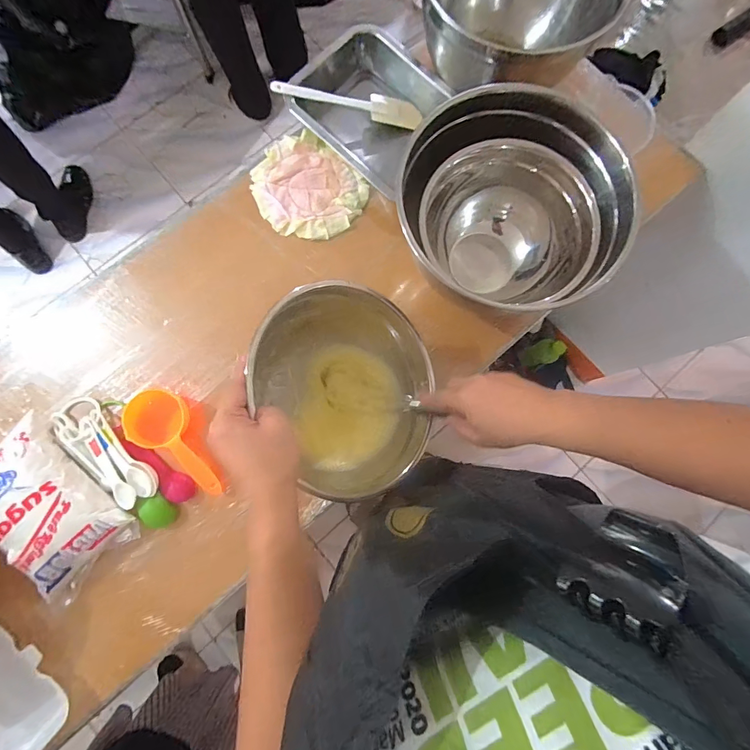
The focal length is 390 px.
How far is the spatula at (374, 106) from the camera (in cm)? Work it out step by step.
Edges: (272, 81), (422, 119)
Physical span ≈ 23.3 cm
Apparent span = √((422 - 272)² + (119 - 81)²) = 155 px
Distance = focal length × physical span / apparent span = 390 × 23.3 / 155 = 58.6 cm
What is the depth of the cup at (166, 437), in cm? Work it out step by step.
Edges: (122, 414), (227, 485)
Physical span ≈ 17.2 cm
Apparent span = √((227 - 122)² + (485 - 414)²) = 127 px
Distance = focal length × physical span / apparent span = 390 × 17.2 / 127 = 52.8 cm
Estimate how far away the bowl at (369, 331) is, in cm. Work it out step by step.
Edges: (339, 281), (340, 503)
Physical span ≈ 26.6 cm
Apparent span = √((340 - 339)² + (503 - 281)²) = 222 px
Distance = focal length × physical span / apparent span = 390 × 26.6 / 222 = 46.7 cm
